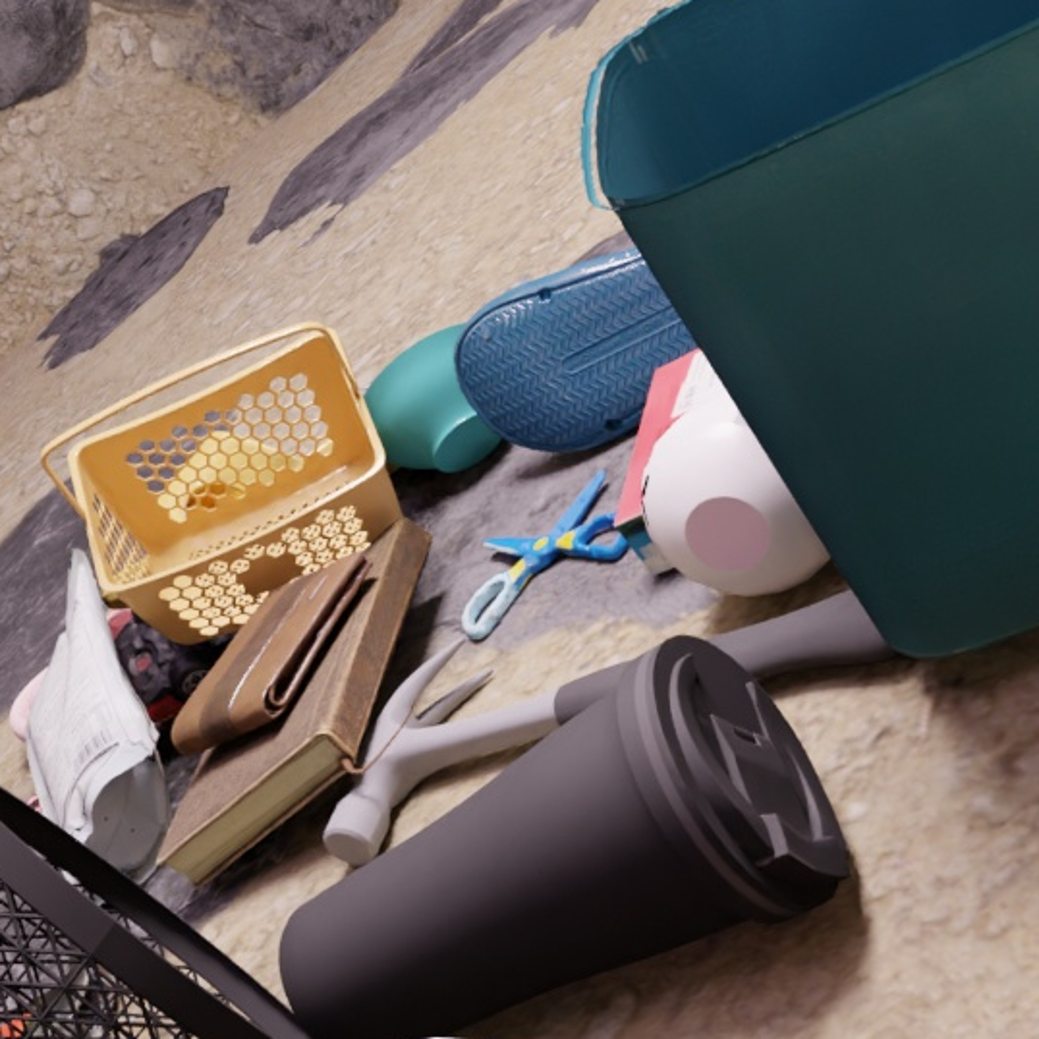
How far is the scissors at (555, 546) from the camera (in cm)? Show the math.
Edge pixels: (460, 617), (615, 524)
Real span across the line of sight: about 9.9 cm
Span in pixels = sqrt((615 - 460)^2 + (617 - 524)^2) = 181 px
Focal length: about 1770 px
Distance from the camera = focal length * real span / span in pixels = 1770 * 9.9 / 181 = 96.8 cm
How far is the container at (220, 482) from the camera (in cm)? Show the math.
Edge pixels: (90, 555), (373, 420)
Real span across the line of sight: about 18.7 cm
Span in pixels = sqrt((373 - 90)^2 + (555 - 420)^2) = 314 px
Distance from the camera = focal length * real span / span in pixels = 1770 * 18.7 / 314 = 105.4 cm
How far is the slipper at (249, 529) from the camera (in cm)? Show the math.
Edge pixels: (92, 565), (386, 454)
Real span across the line of sight: about 21.5 cm
Span in pixels = sqrt((386 - 92)^2 + (565 - 454)^2) = 314 px
Distance from the camera = focal length * real span / span in pixels = 1770 * 21.5 / 314 = 121.2 cm
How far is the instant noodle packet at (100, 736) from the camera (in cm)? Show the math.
Edge pixels: (68, 573), (156, 862)
Real span across the line of sight: about 19.3 cm
Span in pixels = sqrt((156 - 68)^2 + (862 - 573)^2) = 302 px
Distance from the camera = focal length * real span / span in pixels = 1770 * 19.3 / 302 = 113.1 cm
